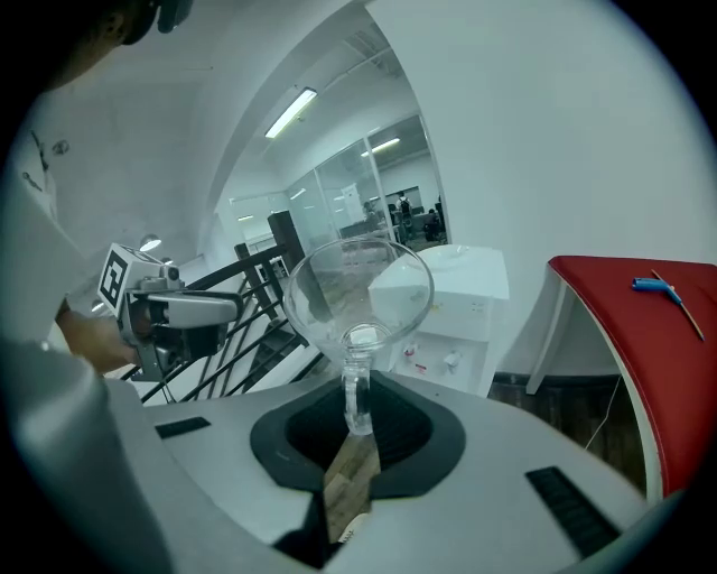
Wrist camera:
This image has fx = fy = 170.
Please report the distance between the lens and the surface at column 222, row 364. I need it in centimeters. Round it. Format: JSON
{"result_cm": 186}
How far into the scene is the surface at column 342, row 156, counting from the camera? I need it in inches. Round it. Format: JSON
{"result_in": 100}
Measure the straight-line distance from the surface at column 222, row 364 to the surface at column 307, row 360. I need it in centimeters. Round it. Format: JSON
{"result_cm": 165}
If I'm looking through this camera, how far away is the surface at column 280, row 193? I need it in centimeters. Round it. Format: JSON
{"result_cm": 357}
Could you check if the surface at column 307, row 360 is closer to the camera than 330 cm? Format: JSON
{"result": true}
